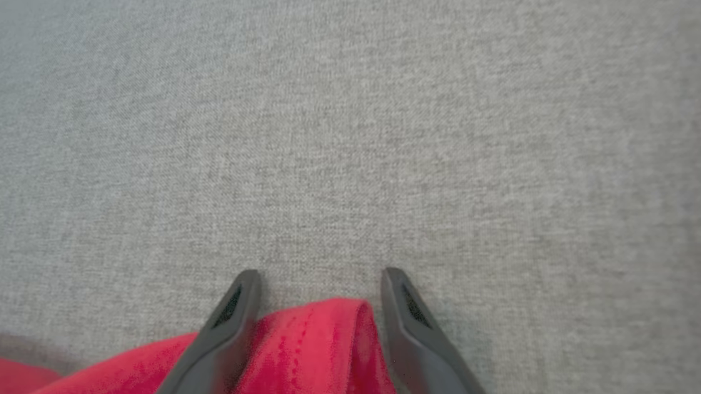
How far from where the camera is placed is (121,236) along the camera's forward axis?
11.1cm

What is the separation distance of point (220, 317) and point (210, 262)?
0.084ft

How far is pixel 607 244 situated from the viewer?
0.084m

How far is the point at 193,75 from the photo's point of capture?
0.137 m

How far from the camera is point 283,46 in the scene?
133mm

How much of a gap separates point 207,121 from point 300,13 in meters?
0.053

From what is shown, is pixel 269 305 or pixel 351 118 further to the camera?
pixel 351 118

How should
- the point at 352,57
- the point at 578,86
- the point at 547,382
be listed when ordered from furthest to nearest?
the point at 352,57, the point at 578,86, the point at 547,382

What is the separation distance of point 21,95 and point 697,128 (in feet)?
0.835

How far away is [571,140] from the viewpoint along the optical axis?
96 millimetres

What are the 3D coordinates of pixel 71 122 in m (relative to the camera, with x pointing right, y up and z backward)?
(-0.118, 0.032, -0.142)

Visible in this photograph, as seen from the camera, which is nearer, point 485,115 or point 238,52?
point 485,115

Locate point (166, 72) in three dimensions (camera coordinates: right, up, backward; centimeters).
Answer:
(-7.4, 5.0, -14.2)

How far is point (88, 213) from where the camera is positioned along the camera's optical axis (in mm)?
119

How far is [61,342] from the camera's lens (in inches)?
3.89

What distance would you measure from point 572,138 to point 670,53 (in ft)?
0.117

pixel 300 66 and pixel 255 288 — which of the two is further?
pixel 300 66

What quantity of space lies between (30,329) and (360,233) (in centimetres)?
11.8

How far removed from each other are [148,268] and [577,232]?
4.68 inches

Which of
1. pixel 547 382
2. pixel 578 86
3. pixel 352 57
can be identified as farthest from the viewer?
pixel 352 57

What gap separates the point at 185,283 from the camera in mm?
100

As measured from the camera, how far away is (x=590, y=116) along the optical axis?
97mm

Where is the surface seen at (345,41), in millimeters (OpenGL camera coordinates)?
(-2, 52, -127)
